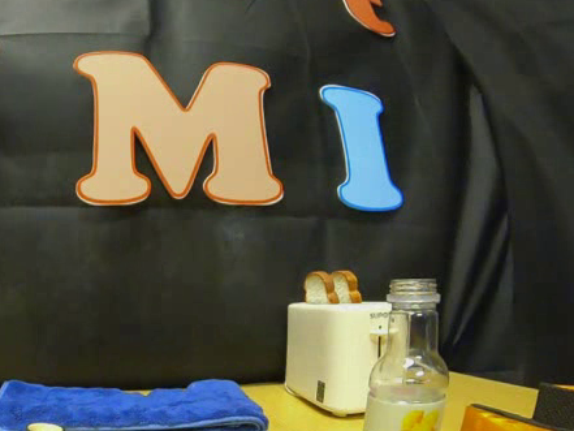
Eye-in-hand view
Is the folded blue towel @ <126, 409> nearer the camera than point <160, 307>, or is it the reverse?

Measured from the camera, the closer of the folded blue towel @ <126, 409> and point <160, 307> is the folded blue towel @ <126, 409>.

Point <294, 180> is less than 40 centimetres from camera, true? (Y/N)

N

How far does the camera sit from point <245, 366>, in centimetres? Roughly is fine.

The z-distance from the camera to point <245, 366> is 67 centimetres.

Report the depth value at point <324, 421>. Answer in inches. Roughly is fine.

In camera coordinates, point <324, 421> has a depth of 19 inches.

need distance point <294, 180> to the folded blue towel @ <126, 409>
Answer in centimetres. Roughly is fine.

The real-world distance between point <294, 180> and the folded blue towel @ <126, 409> is approximately 52 centimetres.

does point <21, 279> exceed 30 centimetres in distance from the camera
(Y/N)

Y

